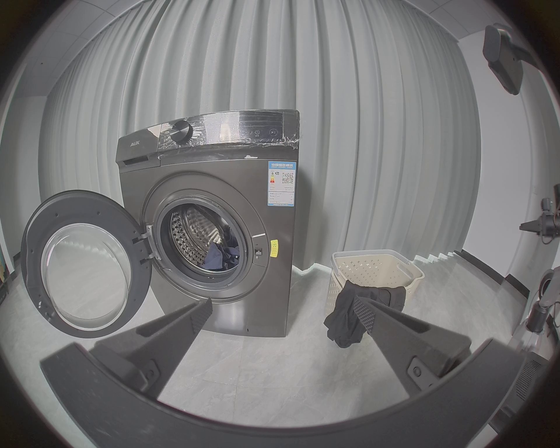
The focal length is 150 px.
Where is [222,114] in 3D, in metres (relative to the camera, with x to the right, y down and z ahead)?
(-0.142, -0.270, 0.312)

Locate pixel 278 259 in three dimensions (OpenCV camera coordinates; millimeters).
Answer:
(-5, 105, 439)

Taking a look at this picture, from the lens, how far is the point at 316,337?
0.598 meters

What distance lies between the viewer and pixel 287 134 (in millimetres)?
320

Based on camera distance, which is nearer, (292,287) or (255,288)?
(255,288)

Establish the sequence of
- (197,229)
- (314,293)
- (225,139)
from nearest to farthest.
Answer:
(225,139)
(197,229)
(314,293)

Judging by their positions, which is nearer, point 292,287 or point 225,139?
point 225,139

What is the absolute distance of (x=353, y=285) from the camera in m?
0.450

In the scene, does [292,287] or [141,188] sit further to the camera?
[292,287]

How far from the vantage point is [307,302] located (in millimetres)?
809

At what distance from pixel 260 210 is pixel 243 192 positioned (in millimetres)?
63

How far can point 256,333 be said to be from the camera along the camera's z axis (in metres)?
0.569

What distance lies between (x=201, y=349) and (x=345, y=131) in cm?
137.9

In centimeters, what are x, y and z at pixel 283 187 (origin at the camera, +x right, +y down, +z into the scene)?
(0.9, -8.9, 37.0)

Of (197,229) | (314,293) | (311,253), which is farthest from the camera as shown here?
(311,253)

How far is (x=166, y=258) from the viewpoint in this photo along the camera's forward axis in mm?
456

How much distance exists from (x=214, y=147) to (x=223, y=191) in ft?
0.375

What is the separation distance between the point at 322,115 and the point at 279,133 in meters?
0.660

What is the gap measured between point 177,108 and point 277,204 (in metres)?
0.993

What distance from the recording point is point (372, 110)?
2.426 ft

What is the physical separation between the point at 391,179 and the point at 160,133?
126.6cm

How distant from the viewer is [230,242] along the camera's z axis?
29.19 inches

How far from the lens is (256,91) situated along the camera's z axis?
710 mm
